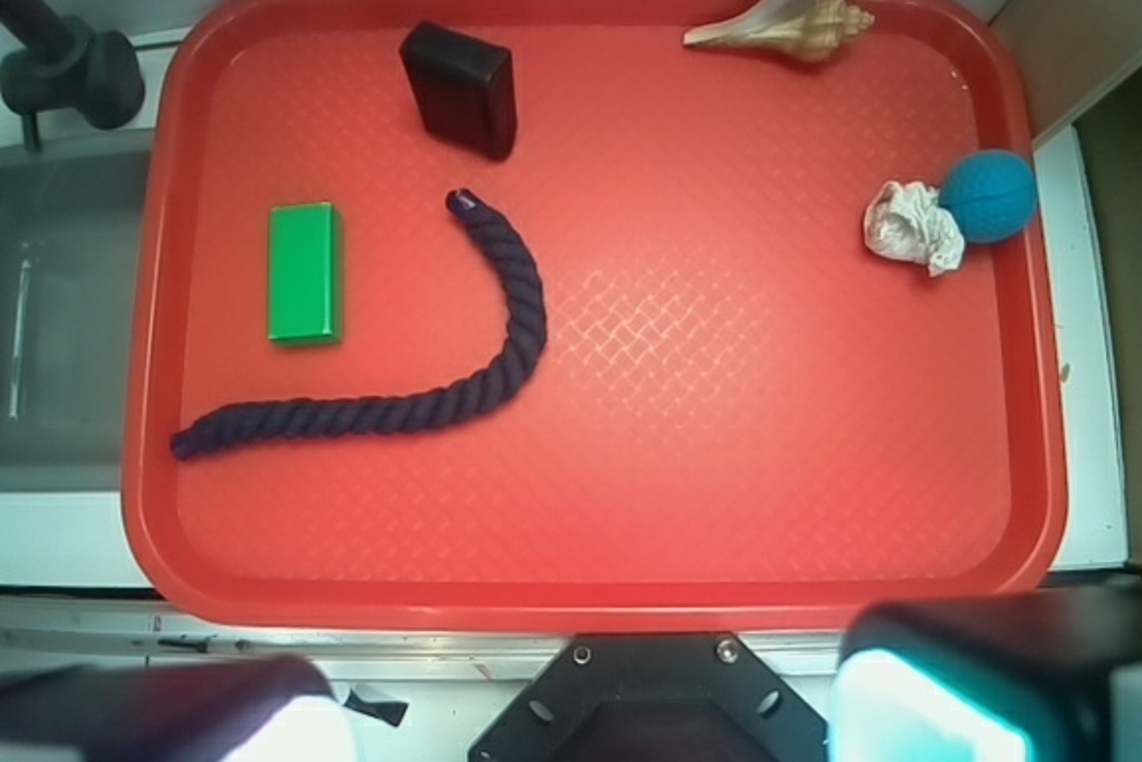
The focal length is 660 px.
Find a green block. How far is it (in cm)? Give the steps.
Location: (303, 272)
Opposite edges: (304, 204), (304, 345)
Apparent span = 345 - 204 = 141 px
Physical span ≈ 6.4 cm
Depth = focal length · physical span / apparent span = 660 · 6.4 / 141 = 30.0 cm
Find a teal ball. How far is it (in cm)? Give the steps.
Location: (990, 196)
Opposite edges: (957, 222), (1030, 164)
Apparent span = √((1030 - 957)² + (222 - 164)²) = 93 px
Physical span ≈ 4.0 cm
Depth = focal length · physical span / apparent span = 660 · 4.0 / 93 = 28.4 cm
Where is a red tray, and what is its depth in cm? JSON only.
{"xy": [594, 594], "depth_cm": 27.4}
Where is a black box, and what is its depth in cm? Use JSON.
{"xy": [462, 86], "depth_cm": 26.4}
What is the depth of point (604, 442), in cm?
28.7
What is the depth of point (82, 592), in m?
0.288
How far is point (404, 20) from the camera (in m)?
0.307
